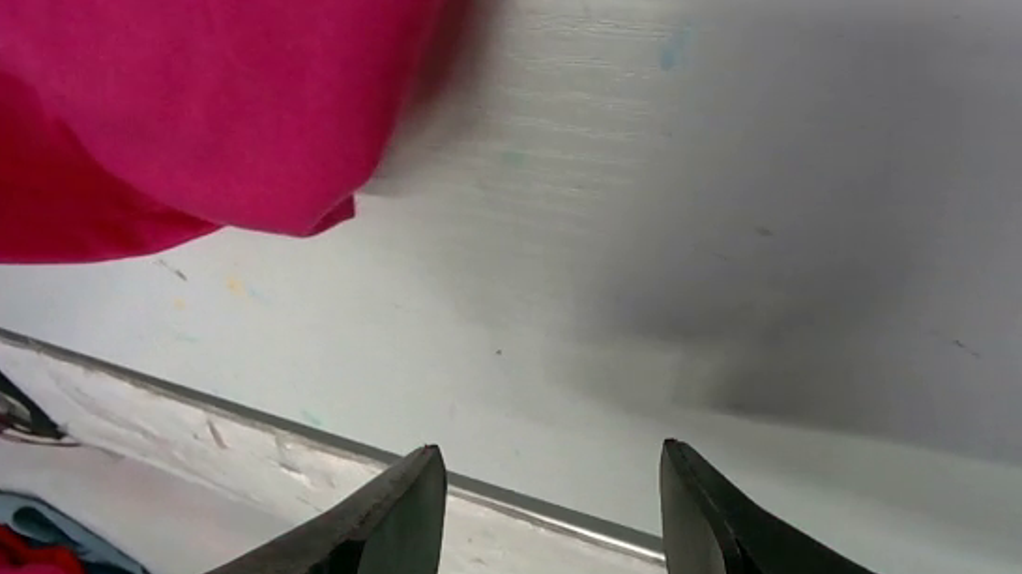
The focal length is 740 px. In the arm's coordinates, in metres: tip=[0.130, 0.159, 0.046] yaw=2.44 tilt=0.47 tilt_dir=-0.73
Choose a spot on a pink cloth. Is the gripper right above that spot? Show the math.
Pink cloth: at (193, 70)
Going straight down, the gripper lands at: (604, 373)
Gap right in the picture ~ -0.065 m
Gap up in the picture ~ 0.066 m
Picture right, in the arm's axes = (cos(yaw), sin(yaw)) = (cos(2.44), sin(2.44)) = (-0.764, 0.645)
Picture up, in the arm's axes = (-sin(yaw), cos(yaw)) = (-0.645, -0.764)
Move = gap right * picture right + gap up * picture up = -0.065 * (-0.764, 0.645) + 0.066 * (-0.645, -0.764) = (0.007, -0.092) m
Target = tip + move = (0.130, 0.159) + (0.007, -0.092) = (0.137, 0.067) m
Distance to move = sqrt(0.007**2 + (-0.092)**2) = 0.092 m
Lined up (within 0.02 m)? 0.092 >= 0.02, so no
